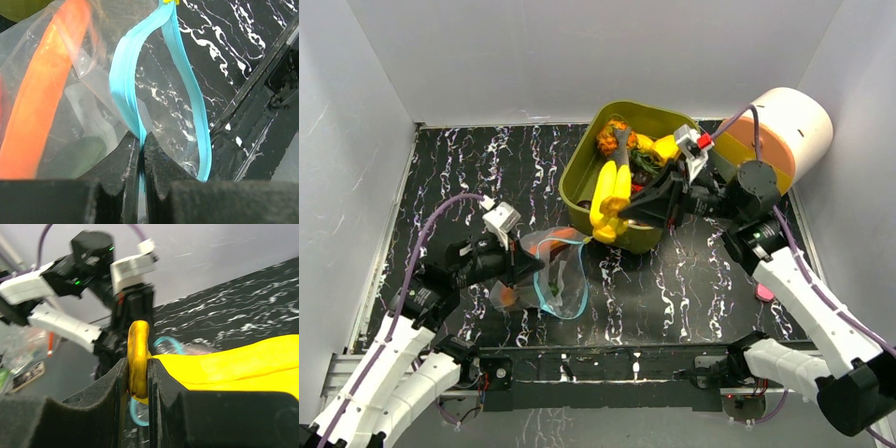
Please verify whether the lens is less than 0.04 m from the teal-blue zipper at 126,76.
nope
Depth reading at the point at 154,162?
0.094 m
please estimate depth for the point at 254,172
0.424 m
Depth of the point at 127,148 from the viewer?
0.109 m
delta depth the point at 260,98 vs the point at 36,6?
0.178 m
